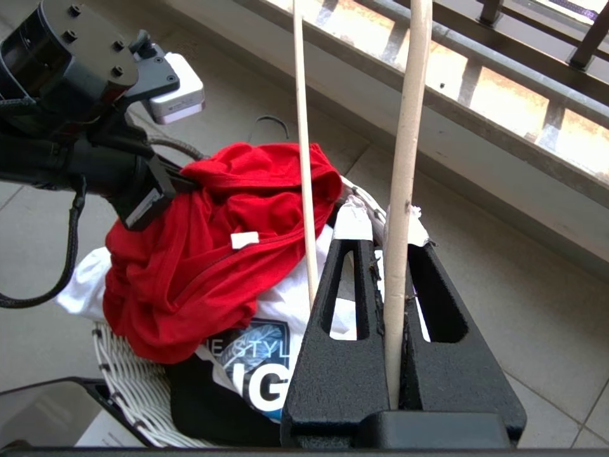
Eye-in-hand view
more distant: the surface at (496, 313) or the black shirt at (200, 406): surface at (496, 313)
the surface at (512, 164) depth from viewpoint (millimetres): 569
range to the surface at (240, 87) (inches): 37
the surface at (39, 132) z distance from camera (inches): 11
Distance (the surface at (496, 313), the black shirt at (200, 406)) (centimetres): 52
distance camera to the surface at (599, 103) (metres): 0.50
